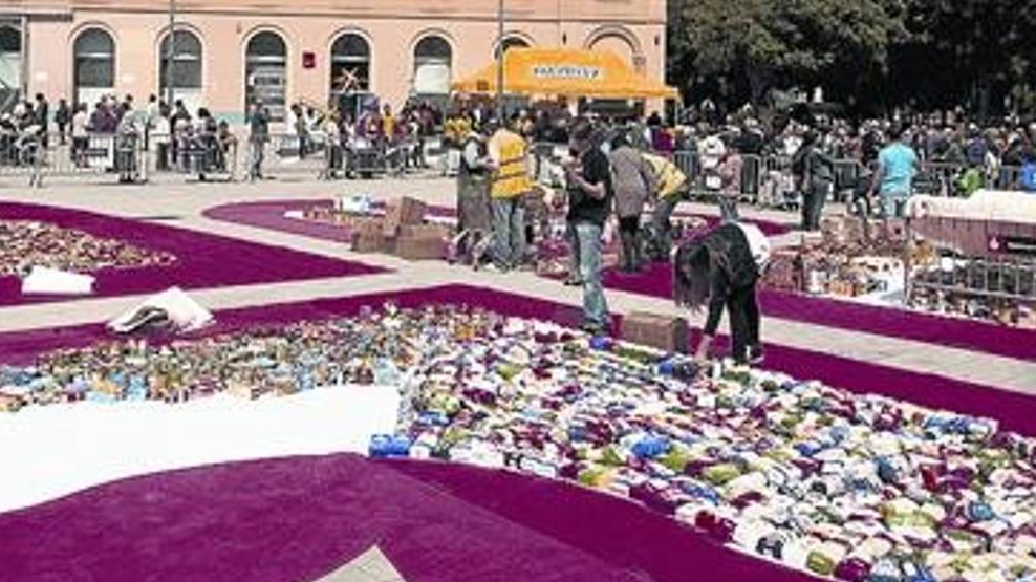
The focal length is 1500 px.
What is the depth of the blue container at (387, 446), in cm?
923.4
